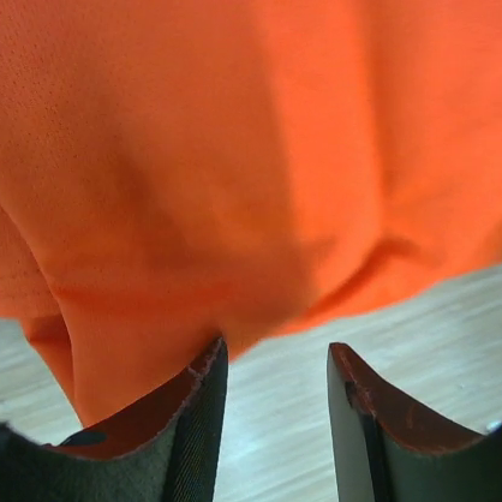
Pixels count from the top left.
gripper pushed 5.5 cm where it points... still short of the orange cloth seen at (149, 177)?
no
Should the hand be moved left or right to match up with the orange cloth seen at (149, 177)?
Left, as far as I can tell.
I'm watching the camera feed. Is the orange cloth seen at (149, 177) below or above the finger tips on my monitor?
In the 2D image, the orange cloth seen at (149, 177) is above the finger tips.
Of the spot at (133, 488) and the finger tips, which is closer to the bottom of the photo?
The spot at (133, 488) is nearer the bottom of the photo than the finger tips.
